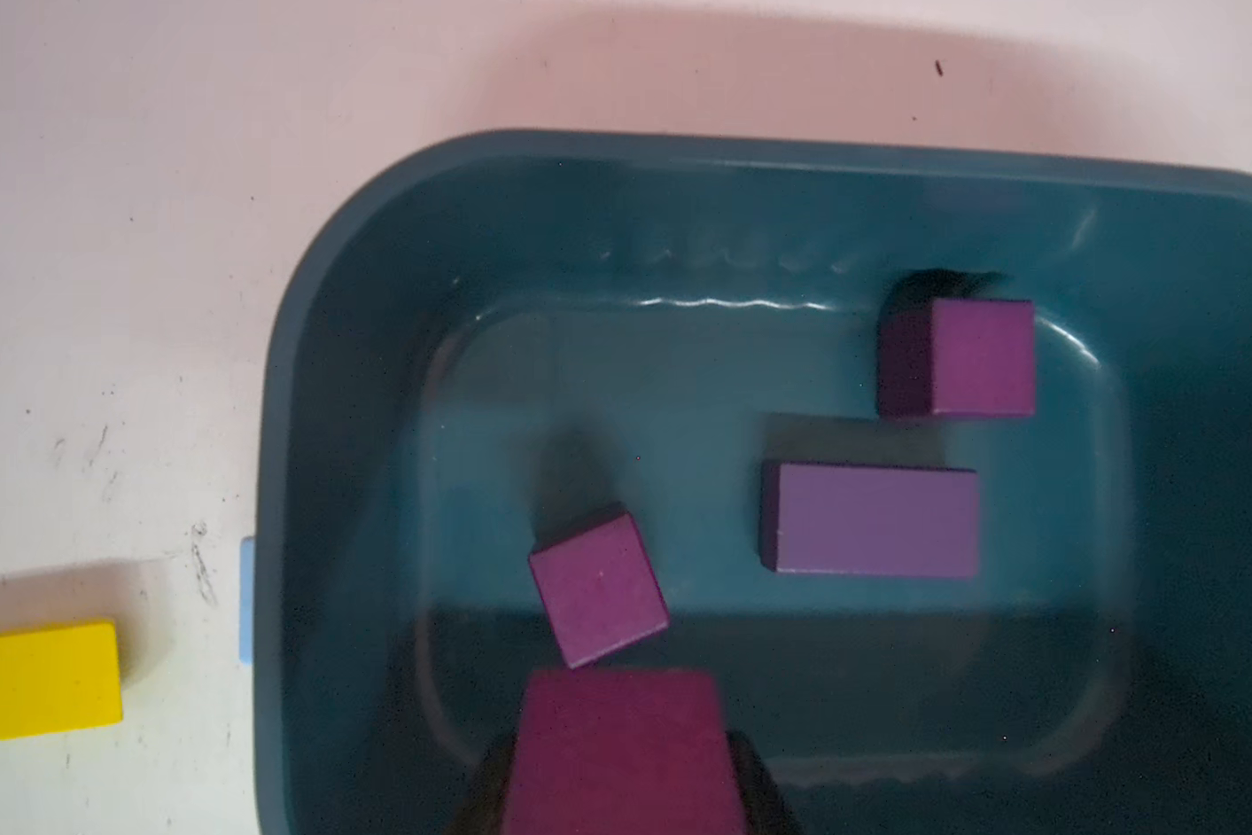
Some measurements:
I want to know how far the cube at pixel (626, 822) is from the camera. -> 7.4 centimetres
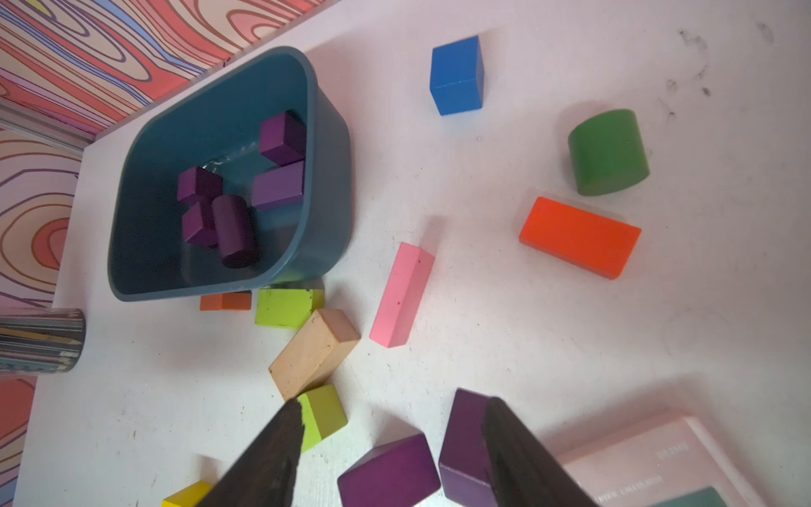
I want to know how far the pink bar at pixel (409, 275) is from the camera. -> 17.4 centimetres
